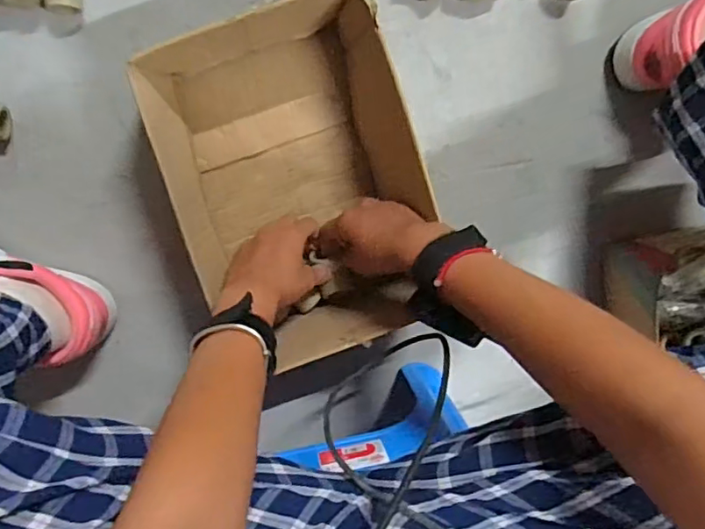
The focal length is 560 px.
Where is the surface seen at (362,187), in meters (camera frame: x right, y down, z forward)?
(0.010, -0.087, 0.632)

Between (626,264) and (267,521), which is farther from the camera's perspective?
(626,264)

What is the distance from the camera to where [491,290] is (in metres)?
0.390

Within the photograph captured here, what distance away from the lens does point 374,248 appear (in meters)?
0.492

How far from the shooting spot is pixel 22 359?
43.8 centimetres

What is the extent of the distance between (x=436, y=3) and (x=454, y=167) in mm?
178

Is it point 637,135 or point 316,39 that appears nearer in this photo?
point 316,39

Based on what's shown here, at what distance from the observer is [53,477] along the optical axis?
0.294 metres

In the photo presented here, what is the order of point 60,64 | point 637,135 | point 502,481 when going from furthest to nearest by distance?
1. point 637,135
2. point 60,64
3. point 502,481

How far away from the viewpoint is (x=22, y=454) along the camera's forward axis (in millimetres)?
286

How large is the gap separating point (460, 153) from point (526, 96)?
95 millimetres

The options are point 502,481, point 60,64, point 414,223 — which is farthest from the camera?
point 60,64

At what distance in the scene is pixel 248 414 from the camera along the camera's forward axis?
348 mm

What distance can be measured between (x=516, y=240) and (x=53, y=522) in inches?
21.39

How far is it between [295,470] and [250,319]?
11.1 cm

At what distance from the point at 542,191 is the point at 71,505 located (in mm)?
560

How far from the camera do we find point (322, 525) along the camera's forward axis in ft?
1.217

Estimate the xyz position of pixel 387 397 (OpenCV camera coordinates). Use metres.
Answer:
(0.038, 0.154, 0.670)

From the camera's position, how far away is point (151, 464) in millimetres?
292

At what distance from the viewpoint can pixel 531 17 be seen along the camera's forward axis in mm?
627

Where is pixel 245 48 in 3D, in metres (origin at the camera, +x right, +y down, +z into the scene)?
(-0.107, -0.215, 0.546)

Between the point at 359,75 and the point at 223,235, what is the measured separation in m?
0.216

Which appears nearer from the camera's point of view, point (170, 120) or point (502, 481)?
point (502, 481)
